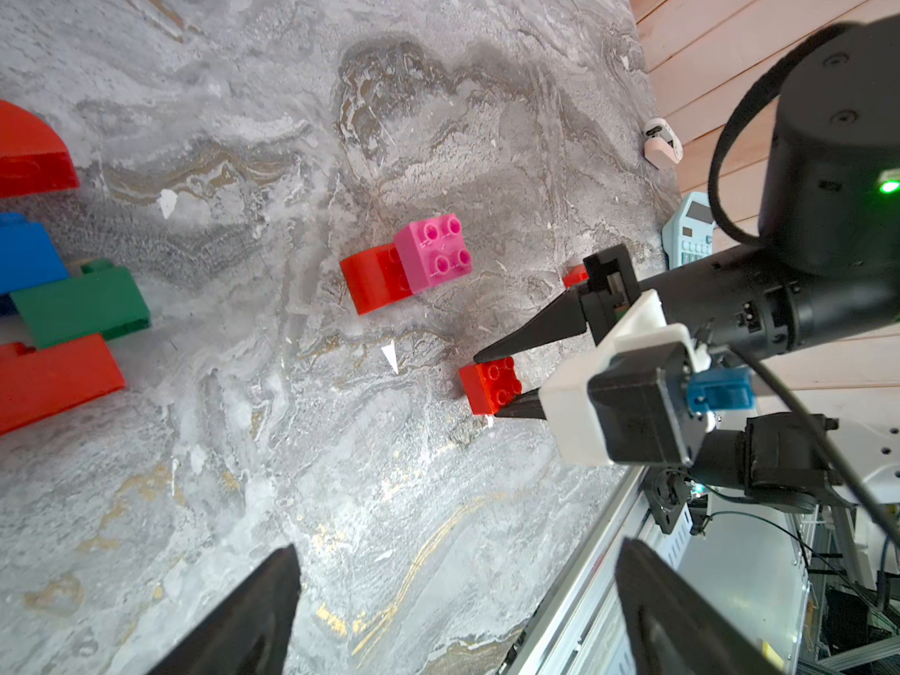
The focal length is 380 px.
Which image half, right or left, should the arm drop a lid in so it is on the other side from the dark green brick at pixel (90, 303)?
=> Right.
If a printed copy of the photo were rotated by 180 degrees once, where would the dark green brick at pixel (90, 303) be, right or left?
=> Right.
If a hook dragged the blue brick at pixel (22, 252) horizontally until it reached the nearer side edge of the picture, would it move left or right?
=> Left.
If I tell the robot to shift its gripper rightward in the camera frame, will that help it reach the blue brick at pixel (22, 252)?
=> No.
